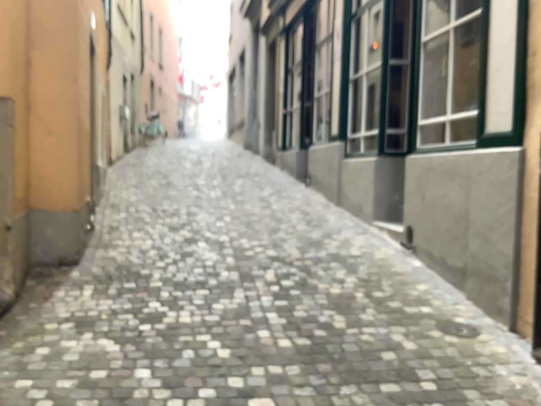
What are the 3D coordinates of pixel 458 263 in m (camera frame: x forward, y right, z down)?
(4.24, 1.40, 0.45)

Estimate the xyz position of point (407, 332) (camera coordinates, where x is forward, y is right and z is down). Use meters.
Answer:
(3.47, 0.84, 0.80)

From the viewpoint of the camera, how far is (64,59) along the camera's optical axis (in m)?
4.47

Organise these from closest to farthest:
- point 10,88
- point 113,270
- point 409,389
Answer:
point 409,389, point 10,88, point 113,270

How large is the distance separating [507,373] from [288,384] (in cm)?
119

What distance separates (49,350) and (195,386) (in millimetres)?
880

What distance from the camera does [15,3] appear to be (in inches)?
144

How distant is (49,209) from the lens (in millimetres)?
4521

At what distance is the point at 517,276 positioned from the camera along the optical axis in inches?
139

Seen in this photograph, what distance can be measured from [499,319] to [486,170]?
985 mm

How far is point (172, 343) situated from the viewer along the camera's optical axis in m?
3.19

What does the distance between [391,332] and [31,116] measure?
319cm

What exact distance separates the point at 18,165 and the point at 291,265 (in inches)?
89.5

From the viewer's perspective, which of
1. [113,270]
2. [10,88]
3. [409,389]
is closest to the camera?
[409,389]

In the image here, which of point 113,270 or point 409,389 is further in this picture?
point 113,270

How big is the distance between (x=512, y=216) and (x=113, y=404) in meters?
2.61

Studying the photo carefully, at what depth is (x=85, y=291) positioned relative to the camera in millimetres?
3977

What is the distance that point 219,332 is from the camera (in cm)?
337

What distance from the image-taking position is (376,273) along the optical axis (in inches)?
179

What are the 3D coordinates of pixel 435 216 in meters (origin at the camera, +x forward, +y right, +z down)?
(4.68, 1.36, 0.12)

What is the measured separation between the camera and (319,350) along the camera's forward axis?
3193 millimetres
